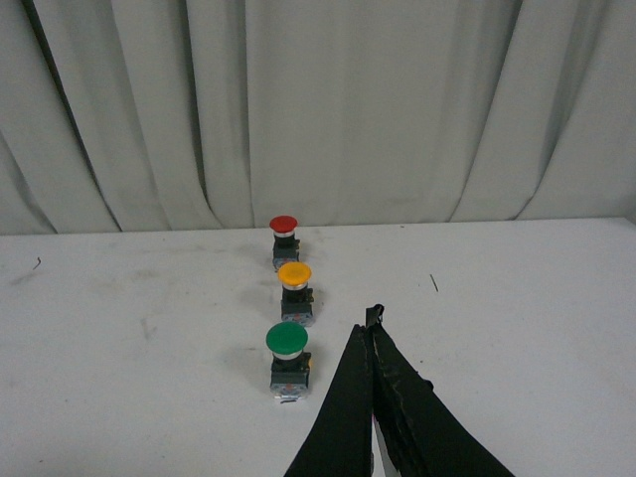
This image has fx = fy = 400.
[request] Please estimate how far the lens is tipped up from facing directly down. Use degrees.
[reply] 58°
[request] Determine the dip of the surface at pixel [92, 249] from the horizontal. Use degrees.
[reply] 0°
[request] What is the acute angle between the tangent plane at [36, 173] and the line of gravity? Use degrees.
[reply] 5°
